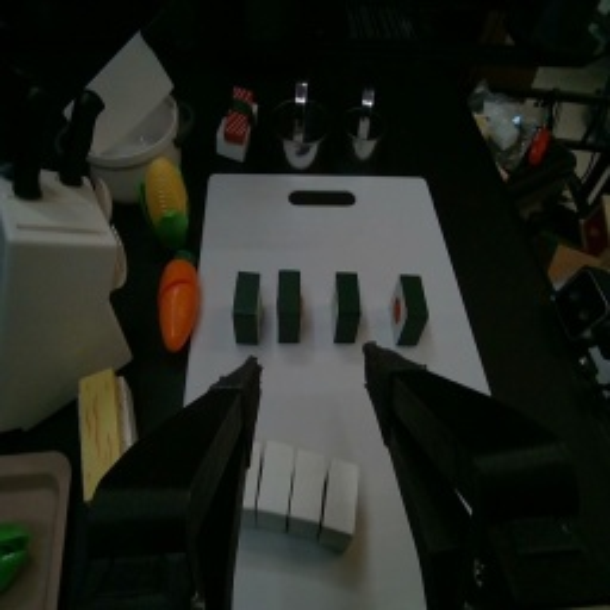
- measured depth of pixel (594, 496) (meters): 0.31
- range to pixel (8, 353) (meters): 0.26
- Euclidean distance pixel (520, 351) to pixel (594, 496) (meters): 0.11
